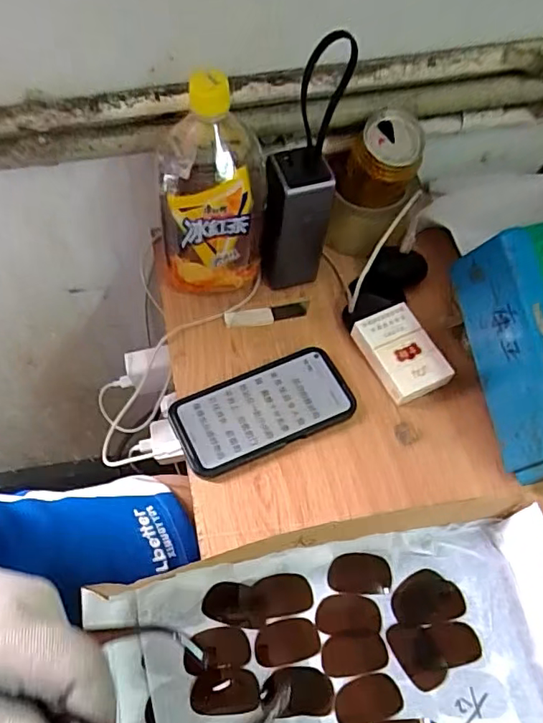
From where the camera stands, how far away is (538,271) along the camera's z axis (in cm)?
45.2

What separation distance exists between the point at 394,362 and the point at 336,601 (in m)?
0.232

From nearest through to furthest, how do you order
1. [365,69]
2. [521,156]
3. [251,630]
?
[251,630] → [365,69] → [521,156]

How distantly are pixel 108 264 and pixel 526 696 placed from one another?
60.6cm

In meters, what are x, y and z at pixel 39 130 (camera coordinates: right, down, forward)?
(-0.207, -0.201, 0.496)

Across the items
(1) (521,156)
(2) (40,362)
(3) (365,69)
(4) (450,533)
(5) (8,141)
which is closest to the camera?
(4) (450,533)

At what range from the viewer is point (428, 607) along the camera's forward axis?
41.7 cm

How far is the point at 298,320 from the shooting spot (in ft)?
1.902

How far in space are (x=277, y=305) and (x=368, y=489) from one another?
0.708ft

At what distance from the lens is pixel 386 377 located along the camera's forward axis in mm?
536

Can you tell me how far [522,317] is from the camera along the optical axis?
1.486ft

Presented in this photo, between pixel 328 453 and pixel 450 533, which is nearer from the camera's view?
pixel 450 533

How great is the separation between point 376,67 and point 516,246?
0.230 metres

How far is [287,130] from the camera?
0.561 m

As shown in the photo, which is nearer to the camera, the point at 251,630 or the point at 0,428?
the point at 251,630

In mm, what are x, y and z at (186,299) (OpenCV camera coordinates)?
(-94, -64, 593)

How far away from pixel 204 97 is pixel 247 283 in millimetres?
186

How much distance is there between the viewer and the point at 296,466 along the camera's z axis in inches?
19.40

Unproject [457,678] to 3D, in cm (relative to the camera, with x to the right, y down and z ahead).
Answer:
(13.9, 23.8, 39.2)

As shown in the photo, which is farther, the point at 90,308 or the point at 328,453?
the point at 90,308

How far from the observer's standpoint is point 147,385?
627 mm

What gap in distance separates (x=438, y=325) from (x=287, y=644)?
1.145 feet

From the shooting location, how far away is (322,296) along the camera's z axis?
1.967 feet
